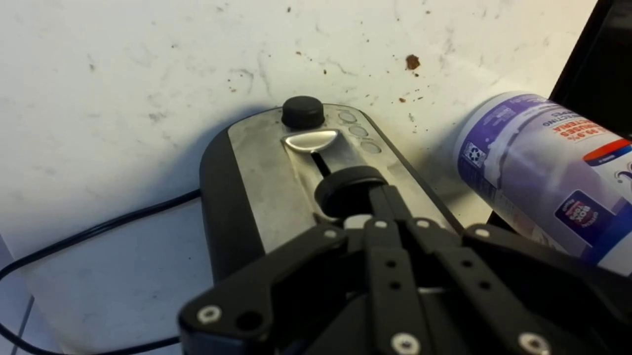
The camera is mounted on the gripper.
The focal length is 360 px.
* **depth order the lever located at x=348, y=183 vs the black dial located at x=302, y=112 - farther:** black dial
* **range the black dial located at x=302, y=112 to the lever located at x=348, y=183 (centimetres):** 7.7
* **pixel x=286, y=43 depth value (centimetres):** 25.2
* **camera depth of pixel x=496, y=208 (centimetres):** 32.4
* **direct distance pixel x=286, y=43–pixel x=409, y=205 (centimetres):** 14.4
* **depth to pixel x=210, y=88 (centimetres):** 25.4
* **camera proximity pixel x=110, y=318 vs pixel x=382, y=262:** pixel x=382, y=262
